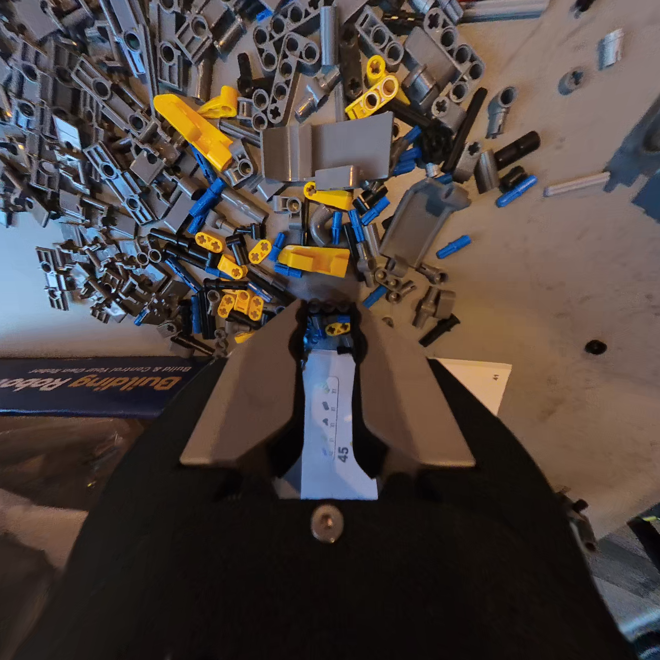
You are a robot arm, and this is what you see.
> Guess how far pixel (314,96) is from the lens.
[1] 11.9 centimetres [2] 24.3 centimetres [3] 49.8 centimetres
1
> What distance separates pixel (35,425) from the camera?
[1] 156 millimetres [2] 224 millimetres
1
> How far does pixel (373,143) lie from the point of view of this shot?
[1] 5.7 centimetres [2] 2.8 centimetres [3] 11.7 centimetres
3
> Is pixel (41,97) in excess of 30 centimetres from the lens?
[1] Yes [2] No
2
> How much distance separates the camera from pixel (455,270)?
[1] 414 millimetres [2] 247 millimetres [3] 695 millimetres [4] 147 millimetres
4
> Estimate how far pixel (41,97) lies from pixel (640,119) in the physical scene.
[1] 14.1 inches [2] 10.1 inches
2
